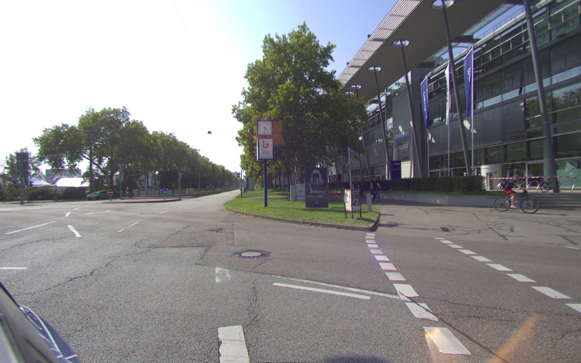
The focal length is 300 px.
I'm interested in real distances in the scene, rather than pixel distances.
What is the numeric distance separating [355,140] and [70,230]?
81.6 feet

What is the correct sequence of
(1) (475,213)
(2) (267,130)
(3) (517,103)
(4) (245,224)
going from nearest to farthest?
(4) (245,224) < (1) (475,213) < (2) (267,130) < (3) (517,103)

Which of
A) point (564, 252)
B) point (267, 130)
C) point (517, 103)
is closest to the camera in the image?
point (564, 252)

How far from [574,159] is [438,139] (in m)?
18.1

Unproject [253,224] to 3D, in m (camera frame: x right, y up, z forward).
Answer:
(-1.34, -1.77, 12.55)

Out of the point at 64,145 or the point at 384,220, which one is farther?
the point at 64,145

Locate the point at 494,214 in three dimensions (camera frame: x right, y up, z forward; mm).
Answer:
(9356, -1497, 13548)

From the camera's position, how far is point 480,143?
33814 millimetres

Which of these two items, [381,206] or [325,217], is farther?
[381,206]

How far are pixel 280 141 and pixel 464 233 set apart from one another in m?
20.2

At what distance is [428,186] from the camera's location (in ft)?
75.0

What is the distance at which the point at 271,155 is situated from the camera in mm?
18593

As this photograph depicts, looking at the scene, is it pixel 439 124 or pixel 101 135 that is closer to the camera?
pixel 439 124

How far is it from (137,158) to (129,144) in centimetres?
522

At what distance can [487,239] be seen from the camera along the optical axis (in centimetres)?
867

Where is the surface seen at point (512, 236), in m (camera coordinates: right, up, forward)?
(6.82, -1.63, 9.10)

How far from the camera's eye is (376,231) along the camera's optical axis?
10.5 metres

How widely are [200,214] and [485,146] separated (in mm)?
31933

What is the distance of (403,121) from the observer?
1860 inches

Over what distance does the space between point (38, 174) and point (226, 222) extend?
173 feet

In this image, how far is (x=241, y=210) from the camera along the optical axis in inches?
679

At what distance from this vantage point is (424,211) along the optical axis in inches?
617

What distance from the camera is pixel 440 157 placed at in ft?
135
